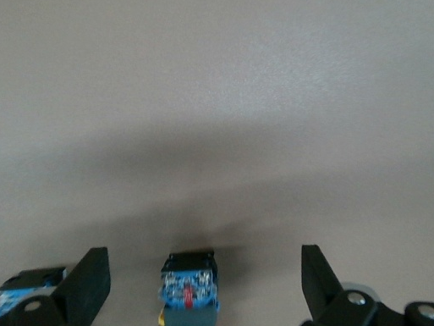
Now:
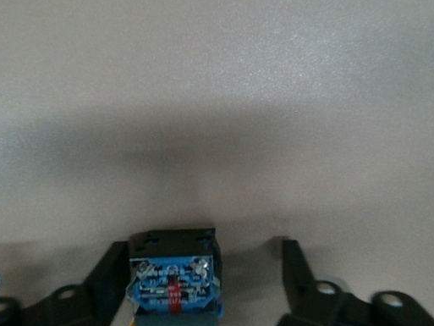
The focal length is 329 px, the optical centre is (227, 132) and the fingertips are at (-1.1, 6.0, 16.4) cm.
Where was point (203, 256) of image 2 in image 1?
[206, 270]
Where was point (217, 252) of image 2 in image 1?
[215, 268]
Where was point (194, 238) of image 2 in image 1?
[199, 258]
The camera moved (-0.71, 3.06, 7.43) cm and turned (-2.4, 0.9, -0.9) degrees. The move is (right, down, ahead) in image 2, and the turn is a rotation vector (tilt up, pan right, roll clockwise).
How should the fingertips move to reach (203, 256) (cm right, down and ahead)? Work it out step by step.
In image 1: (206, 270)
Lens distortion: small
Without the rotation = (206, 270) rotated by (2.4, -0.9, 0.9) degrees = (199, 254)
Disparity in x = 199 - 203 = -4 px, too small to triangulate
Estimated depth ≈ 13.1 cm
Right of the camera = (x - centre x) × depth / focal length = (203 - 227) × 13.1 / 329 = -1.0 cm
Down from the camera = (y - centre y) × depth / focal length = (256 - 132) × 13.1 / 329 = 4.9 cm
From the fingertips = (right, down, depth) - fingertips = (-1.0, 4.9, 13.1) - (-1.1, 6.0, 16.4) = (0.1, -1.1, -3.3) cm
Would closing now pinch that exact spot? maybe
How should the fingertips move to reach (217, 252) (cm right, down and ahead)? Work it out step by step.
In image 1: (215, 268)
Lens distortion: small
Without the rotation = (215, 268) rotated by (2.4, -0.9, 0.9) degrees = (208, 252)
Disparity in x = 208 - 217 = -9 px, too small to triangulate
Estimated depth ≈ 14.4 cm
Right of the camera = (x - centre x) × depth / focal length = (217 - 227) × 14.4 / 329 = -0.4 cm
Down from the camera = (y - centre y) × depth / focal length = (252 - 132) × 14.4 / 329 = 5.3 cm
From the fingertips = (right, down, depth) - fingertips = (-0.4, 5.3, 14.4) - (-1.1, 6.0, 16.4) = (0.7, -0.7, -2.0) cm
Would closing now pinch that exact spot? yes
